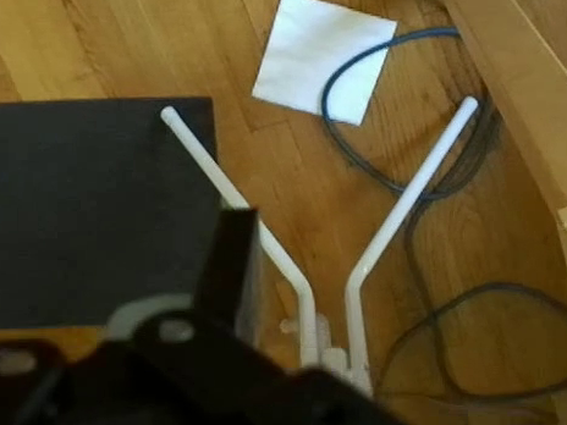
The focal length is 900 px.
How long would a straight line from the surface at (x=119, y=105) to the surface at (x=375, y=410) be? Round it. about 122 centimetres
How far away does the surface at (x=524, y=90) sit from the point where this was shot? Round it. about 68 centimetres
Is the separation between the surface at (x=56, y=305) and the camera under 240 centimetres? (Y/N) Y
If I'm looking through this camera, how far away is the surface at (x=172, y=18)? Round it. about 122 centimetres
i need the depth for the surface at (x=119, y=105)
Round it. about 128 centimetres
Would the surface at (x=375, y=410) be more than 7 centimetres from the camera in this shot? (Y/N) Y
